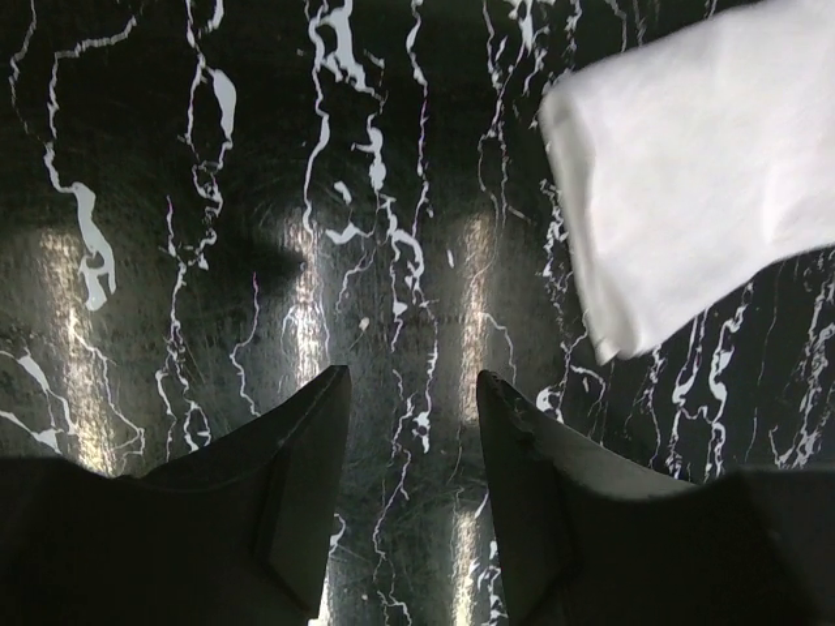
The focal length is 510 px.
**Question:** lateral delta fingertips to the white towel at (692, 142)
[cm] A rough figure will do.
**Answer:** Right by 16 centimeters.

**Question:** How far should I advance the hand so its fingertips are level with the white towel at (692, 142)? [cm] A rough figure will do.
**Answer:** 19 centimeters.

